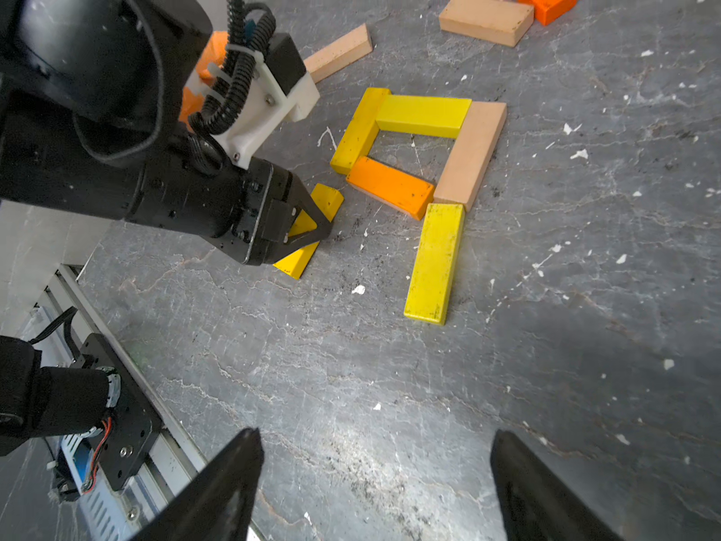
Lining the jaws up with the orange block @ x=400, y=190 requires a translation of 1.6 centimeters to the right and 2.7 centimeters up.
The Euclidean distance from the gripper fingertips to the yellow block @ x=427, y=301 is 13.8 centimeters.
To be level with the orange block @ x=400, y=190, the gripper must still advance 20.7 centimeters.
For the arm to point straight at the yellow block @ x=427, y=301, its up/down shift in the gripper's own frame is 3.2 centimeters down.
